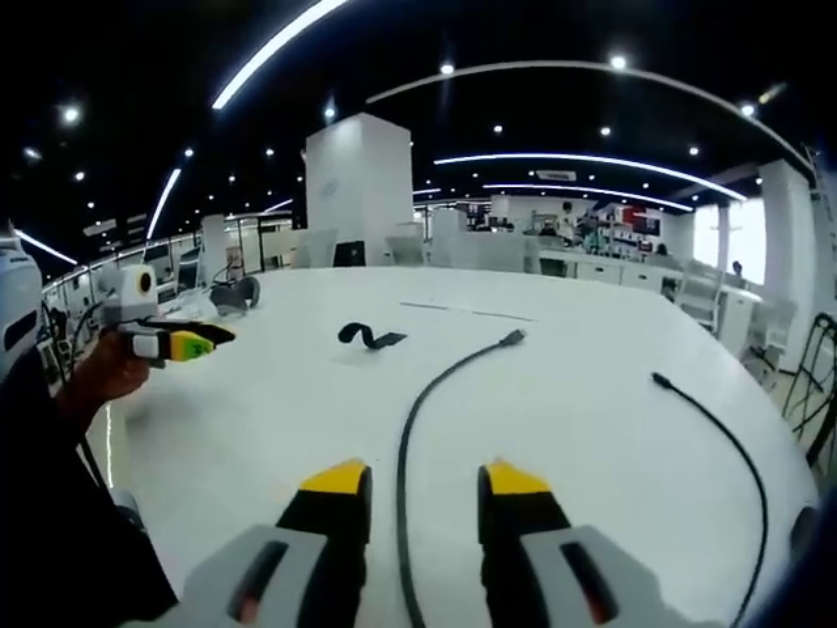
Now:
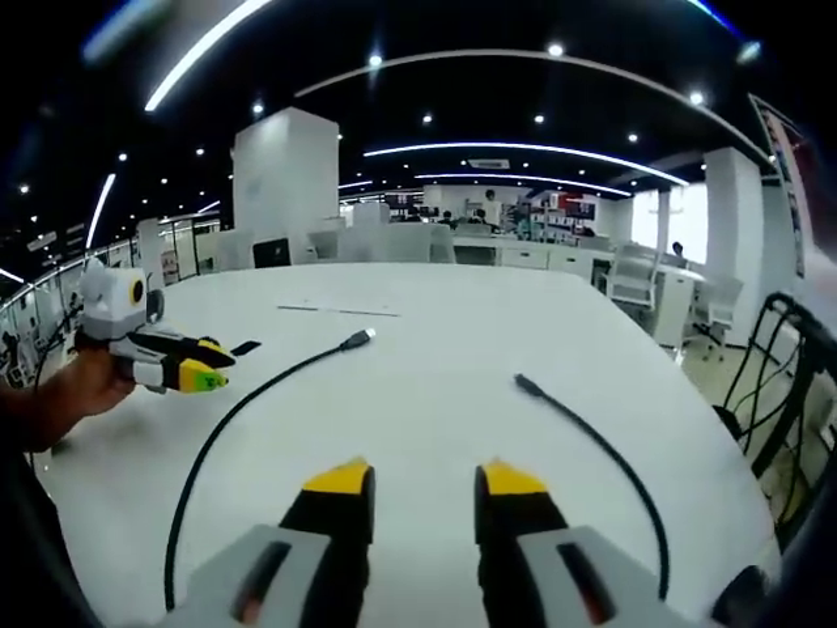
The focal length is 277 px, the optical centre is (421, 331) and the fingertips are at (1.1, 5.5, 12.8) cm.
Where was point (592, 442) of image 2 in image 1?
[715, 435]
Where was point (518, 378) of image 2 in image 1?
[655, 376]
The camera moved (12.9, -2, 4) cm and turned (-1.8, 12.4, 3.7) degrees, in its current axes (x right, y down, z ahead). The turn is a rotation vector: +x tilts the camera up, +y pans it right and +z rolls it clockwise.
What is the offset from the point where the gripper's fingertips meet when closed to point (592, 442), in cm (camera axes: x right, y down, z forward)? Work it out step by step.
Same point in image 1: (715, 435)
Lens distortion: too large to triangulate
Depth ≈ 18.0 cm
Right of the camera ≈ 13.9 cm
Down from the camera ≈ 9.0 cm
Offset = (right, down, depth) − fingertips = (13.9, 9.0, 18.0) − (1.1, 5.5, 12.8) = (12.8, 3.5, 5.2) cm
If I closed now, would that point be between the fingertips? no
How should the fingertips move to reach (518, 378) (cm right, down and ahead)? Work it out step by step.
Same point in image 1: (655, 376)
Lens distortion: too large to triangulate
Depth ≈ 26.3 cm
Right of the camera ≈ 9.8 cm
Down from the camera ≈ 4.7 cm
Offset = (right, down, depth) − fingertips = (9.8, 4.7, 26.3) − (1.1, 5.5, 12.8) = (8.7, -0.8, 13.5) cm
If I closed now, would that point be between the fingertips? no
